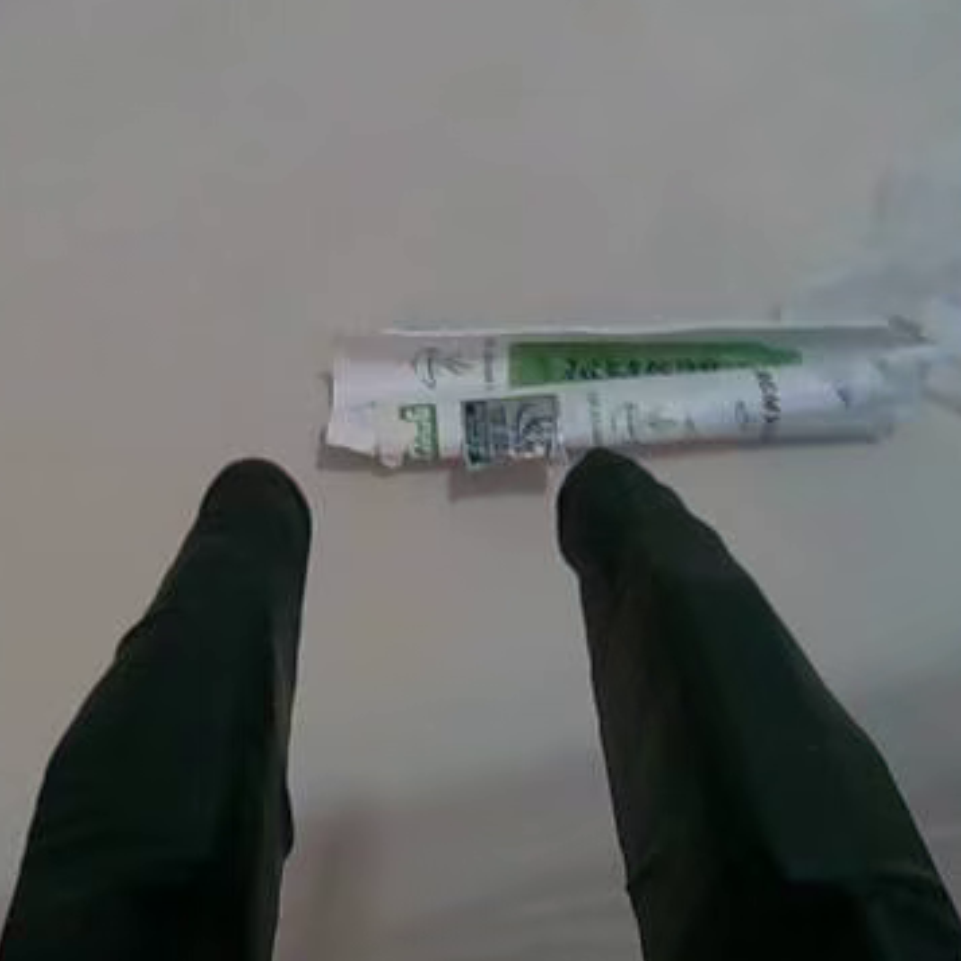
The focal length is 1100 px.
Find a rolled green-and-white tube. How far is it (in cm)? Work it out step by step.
Pixel: (615, 397)
Edge pixels: (328, 402), (918, 391)
Size in pixels = √((918 - 328)² + (402 - 391)²) = 590 px
Actual size ≈ 14.5 cm
Distance from the camera = focal length · actual size / size in pixels = 1100 · 14.5 / 590 = 27.0 cm
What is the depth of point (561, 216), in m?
0.326
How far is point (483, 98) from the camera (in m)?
0.370
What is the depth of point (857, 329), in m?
0.279
